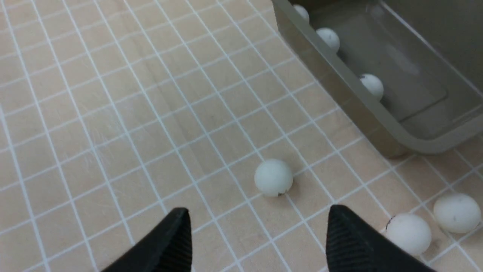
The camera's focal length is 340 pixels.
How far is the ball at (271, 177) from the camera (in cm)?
34.0
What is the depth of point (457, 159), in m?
0.388
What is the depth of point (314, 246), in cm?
34.1
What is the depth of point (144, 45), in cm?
46.4
